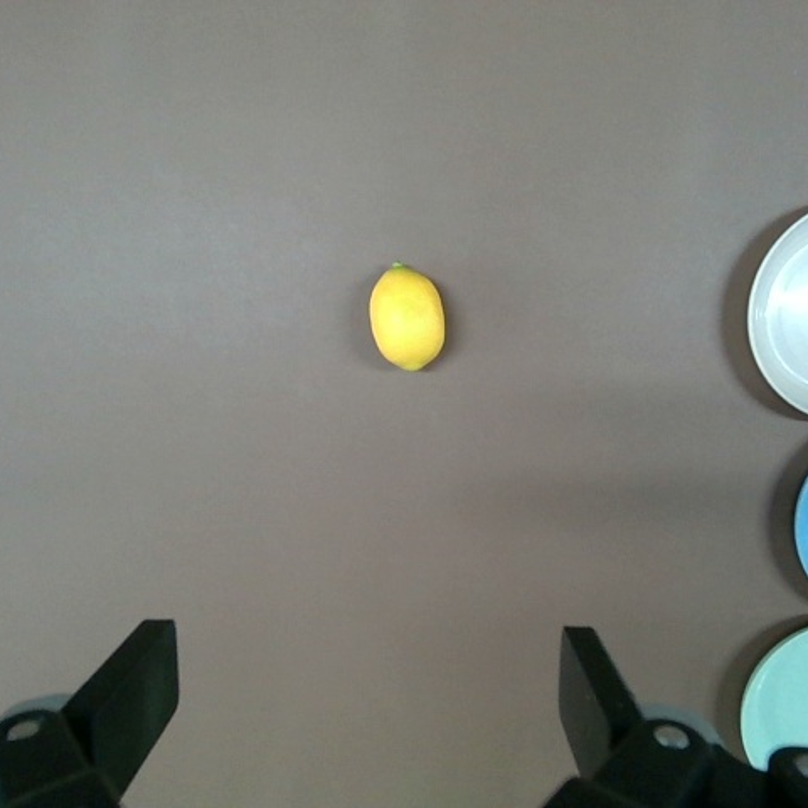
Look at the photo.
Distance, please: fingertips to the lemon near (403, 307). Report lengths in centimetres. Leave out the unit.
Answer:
40.1
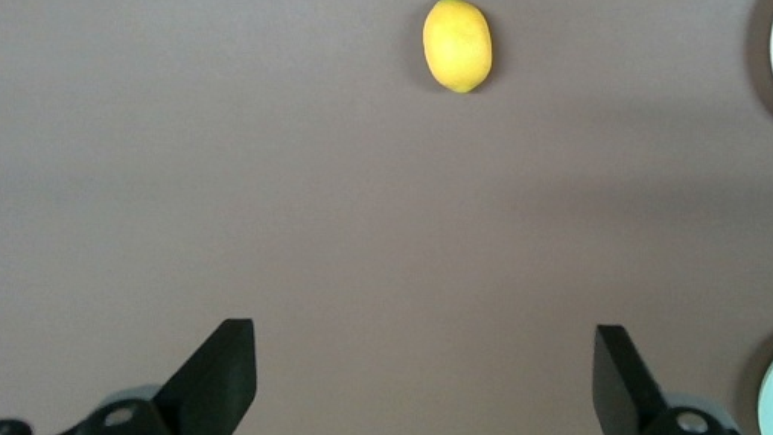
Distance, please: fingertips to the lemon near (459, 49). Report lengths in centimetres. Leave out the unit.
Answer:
37.8
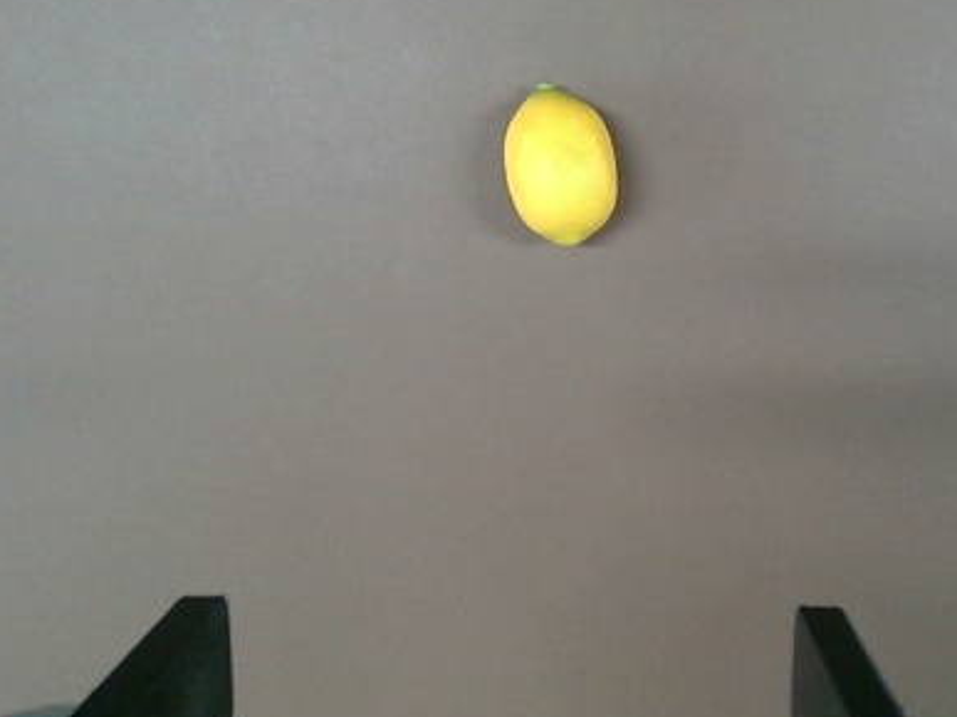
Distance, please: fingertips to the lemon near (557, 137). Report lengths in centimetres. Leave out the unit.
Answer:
38.9
